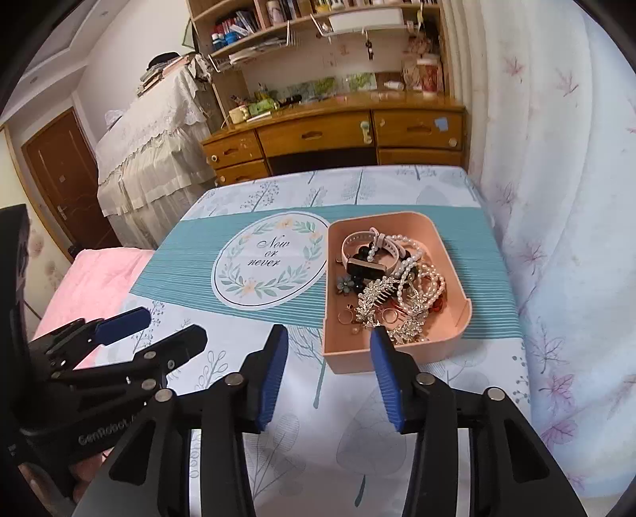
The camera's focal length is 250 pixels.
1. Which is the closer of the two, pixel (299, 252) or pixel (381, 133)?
pixel (299, 252)
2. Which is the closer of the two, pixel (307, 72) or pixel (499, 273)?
pixel (499, 273)
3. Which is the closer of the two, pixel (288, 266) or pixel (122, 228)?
pixel (288, 266)
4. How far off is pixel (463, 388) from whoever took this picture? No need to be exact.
about 181 millimeters
